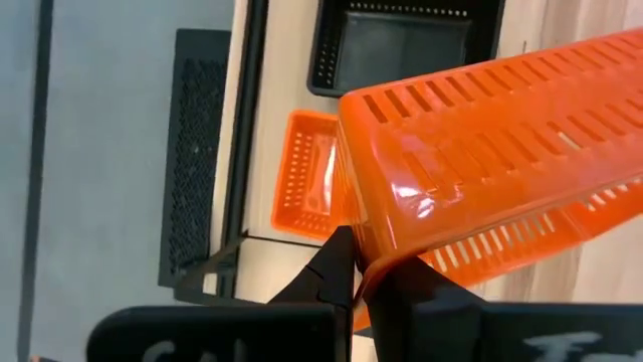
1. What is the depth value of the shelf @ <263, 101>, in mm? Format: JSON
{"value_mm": 382}
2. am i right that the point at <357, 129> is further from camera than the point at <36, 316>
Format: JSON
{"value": false}
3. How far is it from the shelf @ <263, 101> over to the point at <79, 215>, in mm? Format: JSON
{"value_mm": 1590}
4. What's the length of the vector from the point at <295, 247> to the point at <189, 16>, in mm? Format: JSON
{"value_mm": 1367}
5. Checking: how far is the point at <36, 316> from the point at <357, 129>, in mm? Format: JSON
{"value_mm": 2190}
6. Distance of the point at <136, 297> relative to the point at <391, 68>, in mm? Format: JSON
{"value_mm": 1604}
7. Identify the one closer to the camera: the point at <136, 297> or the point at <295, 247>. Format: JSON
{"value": "point at <295, 247>"}
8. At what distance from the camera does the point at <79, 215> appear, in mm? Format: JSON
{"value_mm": 1520}
